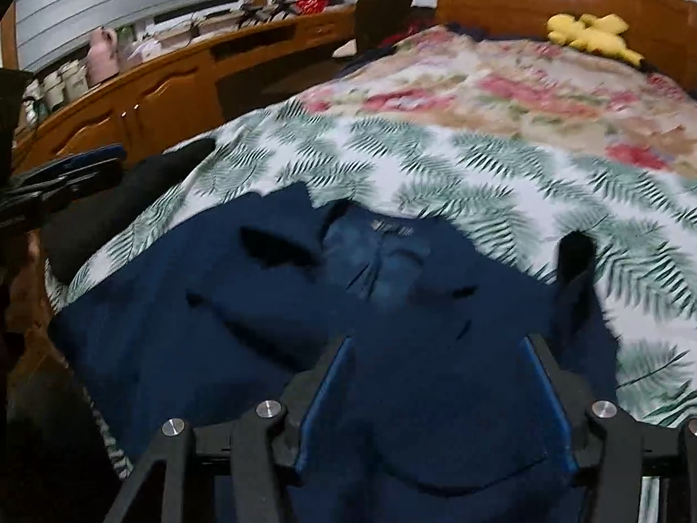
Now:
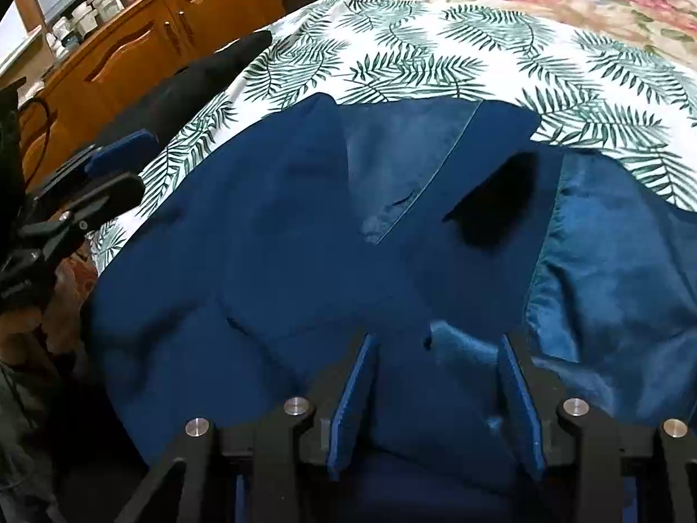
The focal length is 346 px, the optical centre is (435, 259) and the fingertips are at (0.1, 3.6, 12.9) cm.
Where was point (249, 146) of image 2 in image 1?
[198, 227]
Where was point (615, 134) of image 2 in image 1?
[470, 205]
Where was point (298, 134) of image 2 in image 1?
[236, 218]
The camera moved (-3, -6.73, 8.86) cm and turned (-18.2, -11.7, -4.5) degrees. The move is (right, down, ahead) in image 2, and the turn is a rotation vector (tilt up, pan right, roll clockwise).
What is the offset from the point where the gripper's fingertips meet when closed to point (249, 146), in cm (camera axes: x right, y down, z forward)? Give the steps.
Match in image 1: (198, 227)
Lens distortion: too large to triangulate
Estimated depth ~ 23.5 cm
Right of the camera ~ -14.8 cm
Down from the camera ~ -8.9 cm
From the fingertips = (right, down, depth) - fingertips = (-14.8, -8.9, 23.5) - (0.1, 3.6, 12.9) = (-14.9, -12.5, 10.6) cm
Between the fingers? no
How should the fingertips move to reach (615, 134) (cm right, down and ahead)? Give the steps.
Match in image 1: (470, 205)
Lens distortion: too large to triangulate
Estimated depth ~ 25.6 cm
Right of the camera ~ 15.6 cm
Down from the camera ~ -10.8 cm
From the fingertips = (right, down, depth) - fingertips = (15.6, -10.8, 25.6) - (0.1, 3.6, 12.9) = (15.5, -14.4, 12.7) cm
Between the fingers? no
